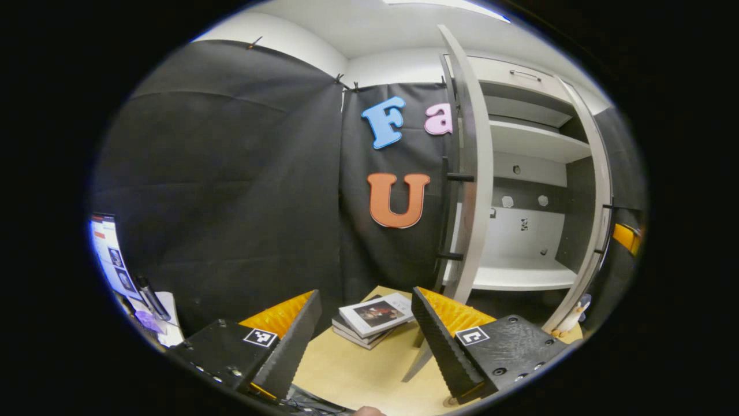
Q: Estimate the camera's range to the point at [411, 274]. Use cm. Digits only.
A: 93.6
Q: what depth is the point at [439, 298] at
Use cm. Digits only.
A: 11.7
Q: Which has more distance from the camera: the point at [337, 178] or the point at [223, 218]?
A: point at [337, 178]
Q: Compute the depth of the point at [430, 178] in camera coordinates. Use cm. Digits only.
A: 84.9
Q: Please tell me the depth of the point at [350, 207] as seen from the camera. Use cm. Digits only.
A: 100.0
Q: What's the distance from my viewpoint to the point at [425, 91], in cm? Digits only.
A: 79.4
